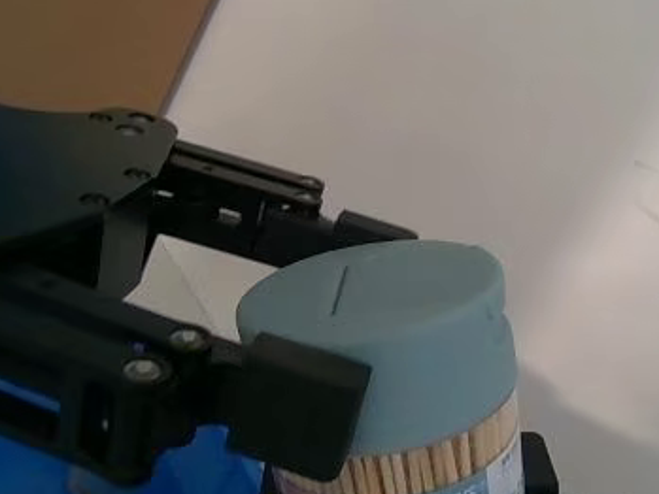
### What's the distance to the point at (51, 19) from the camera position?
roughly 30.5 inches

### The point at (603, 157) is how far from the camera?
roughly 19.2 inches

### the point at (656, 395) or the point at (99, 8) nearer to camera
the point at (656, 395)

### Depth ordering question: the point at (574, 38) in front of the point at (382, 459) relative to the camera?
no

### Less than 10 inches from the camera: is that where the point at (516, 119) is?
no

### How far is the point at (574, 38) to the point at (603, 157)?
roughly 3.6 inches

